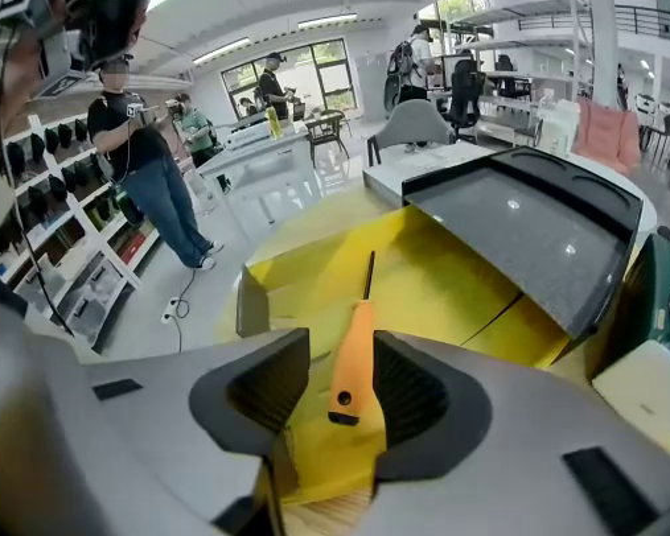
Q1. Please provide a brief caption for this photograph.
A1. Gripper at work in a busy workshop

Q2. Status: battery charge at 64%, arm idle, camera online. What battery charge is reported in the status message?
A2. 64%

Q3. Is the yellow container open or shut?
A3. Open

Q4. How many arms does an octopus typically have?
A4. Eight arms

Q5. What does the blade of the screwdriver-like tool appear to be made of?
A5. The blade appears to be made of dark metal.

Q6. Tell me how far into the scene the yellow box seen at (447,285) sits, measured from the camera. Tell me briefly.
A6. Along the camera's viewing axis, the yellow box seen at (447,285) is 17.9 cm out.

